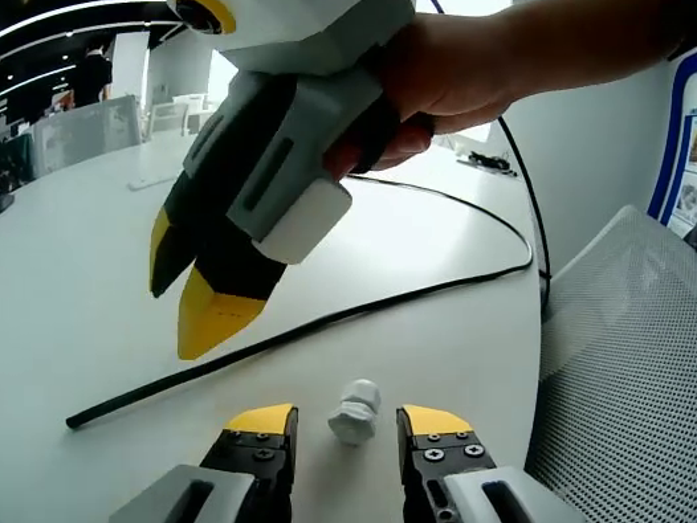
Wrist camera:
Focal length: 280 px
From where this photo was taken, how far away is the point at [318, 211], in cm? Roughly 9.1 cm.
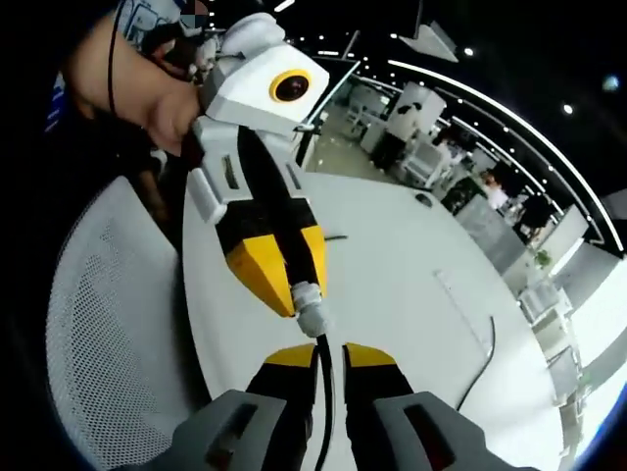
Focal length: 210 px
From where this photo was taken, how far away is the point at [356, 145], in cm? Roughly 389.7 cm.
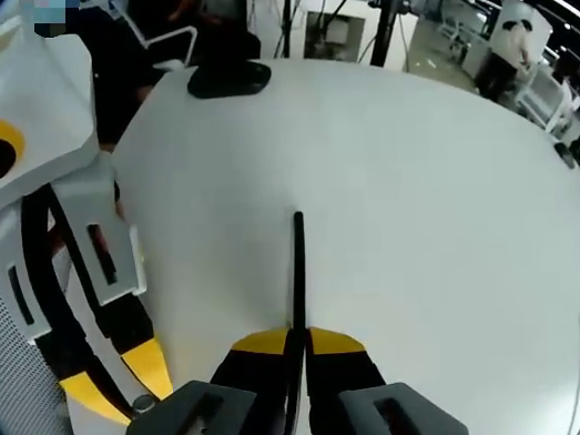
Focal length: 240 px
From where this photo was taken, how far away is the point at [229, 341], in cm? Roughly 11.7 cm.
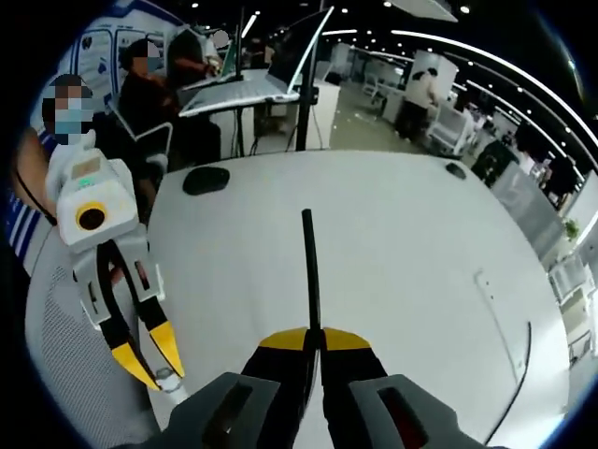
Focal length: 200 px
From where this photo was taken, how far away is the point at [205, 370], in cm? Roughly 16.1 cm.
